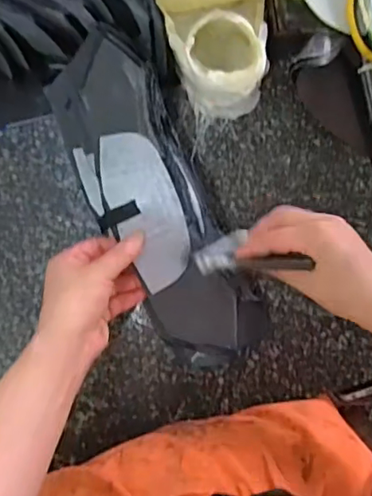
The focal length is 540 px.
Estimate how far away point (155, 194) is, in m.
0.474
